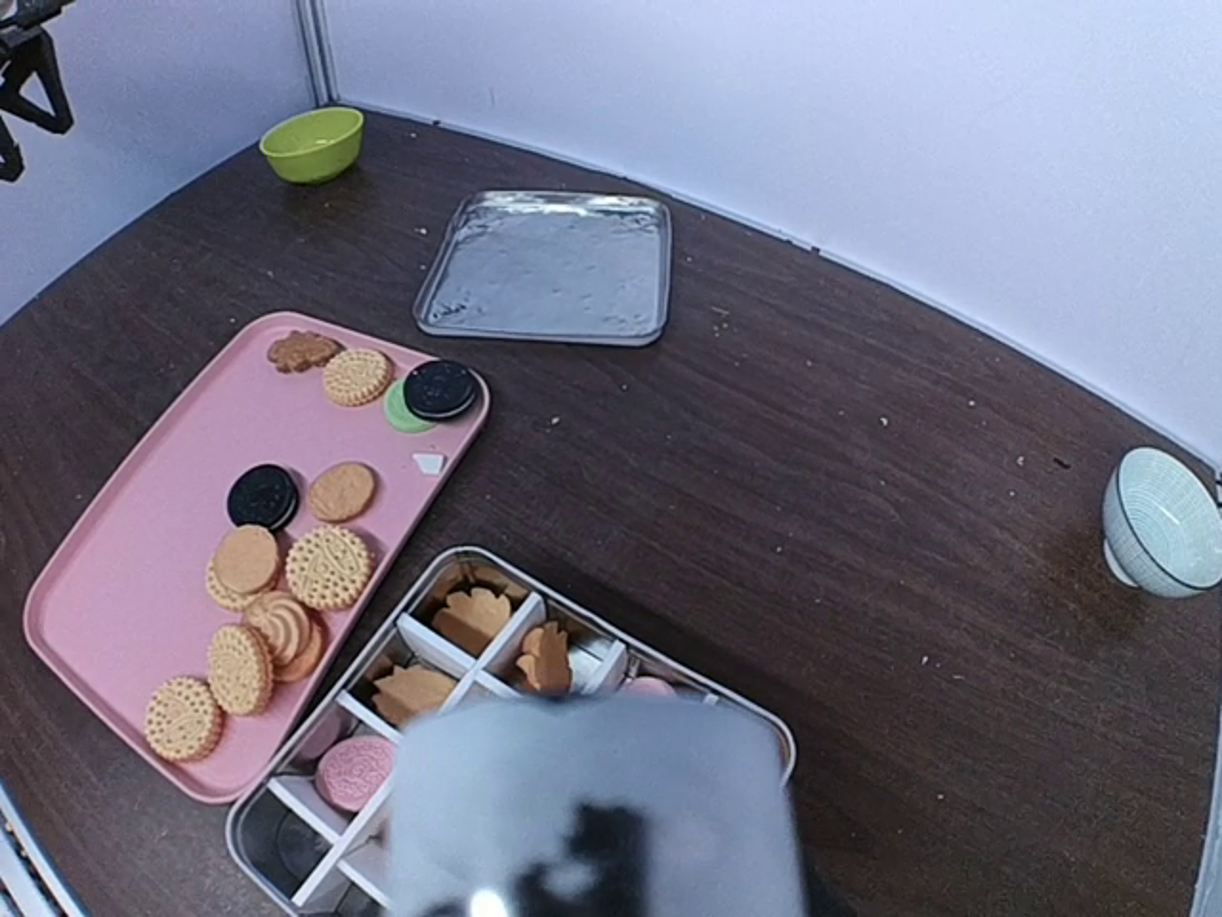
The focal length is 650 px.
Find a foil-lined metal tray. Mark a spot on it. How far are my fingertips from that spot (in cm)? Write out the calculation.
Where the fingertips would meet: at (630, 801), depth ≈ 9.2 cm
Foil-lined metal tray: at (537, 266), depth ≈ 50.2 cm
Forward = object depth - fingertip depth = 50.2 - 9.2 = 41.0 cm
Right of the fingertips ≈ -6.8 cm
Down from the fingertips ≈ -20.5 cm
Total distance = sqrt(forward^2 + right^2 + down^2) = sqrt(41.0^2 + (-6.8)^2 + (-20.5)^2) = 46.3 cm
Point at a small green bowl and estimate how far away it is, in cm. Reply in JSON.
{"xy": [325, 157], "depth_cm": 54.9}
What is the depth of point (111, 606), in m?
0.302
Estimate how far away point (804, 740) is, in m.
0.294
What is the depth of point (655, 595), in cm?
34.1
